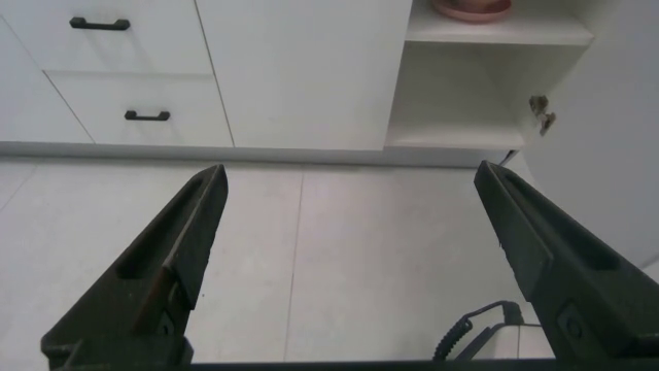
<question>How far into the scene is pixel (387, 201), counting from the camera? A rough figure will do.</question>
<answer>about 91 cm</answer>
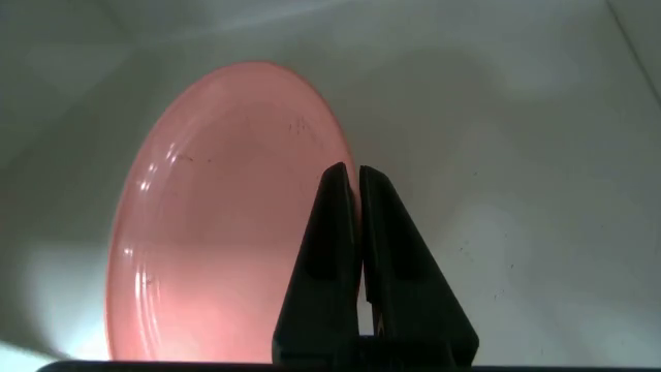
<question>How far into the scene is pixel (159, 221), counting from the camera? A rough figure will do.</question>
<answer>about 19 cm</answer>
